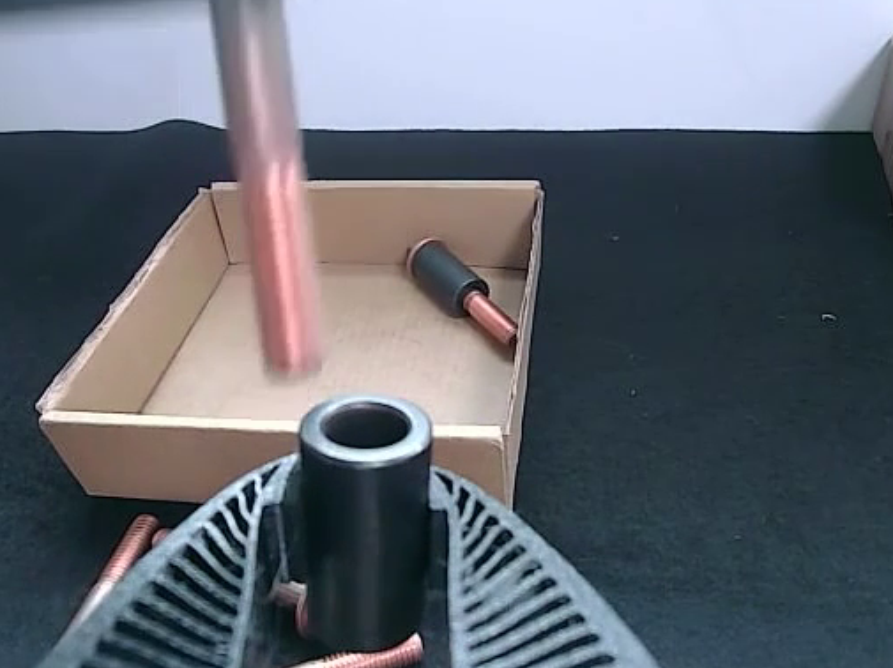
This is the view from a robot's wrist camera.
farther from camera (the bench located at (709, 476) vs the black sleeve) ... the bench
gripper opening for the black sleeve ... 0.019 m
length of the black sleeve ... 0.039 m
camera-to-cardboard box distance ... 0.248 m
